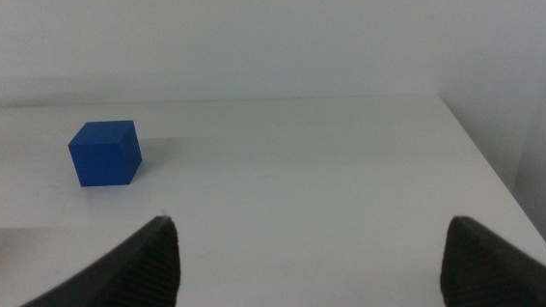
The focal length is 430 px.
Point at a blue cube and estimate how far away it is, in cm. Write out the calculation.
Position in the image: (105, 151)
Endpoints: (71, 155), (140, 151)
Apparent size = √((140 − 71)² + (155 − 151)²) = 69 px
Real size ≈ 7.0 cm
Distance = focal length × real size / apparent size = 430 × 7.0 / 69 = 43.6 cm
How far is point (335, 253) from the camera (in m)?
0.357
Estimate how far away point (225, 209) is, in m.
0.412
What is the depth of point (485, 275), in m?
0.096
